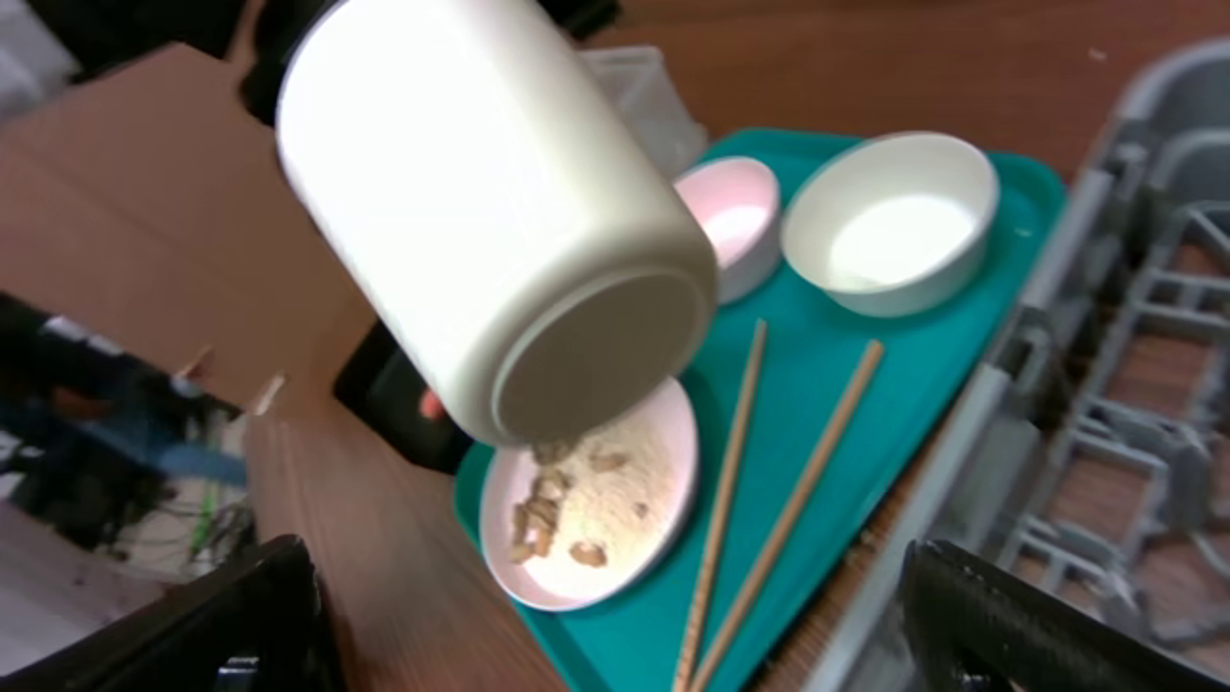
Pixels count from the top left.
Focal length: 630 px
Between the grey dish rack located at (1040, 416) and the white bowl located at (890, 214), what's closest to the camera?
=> the grey dish rack
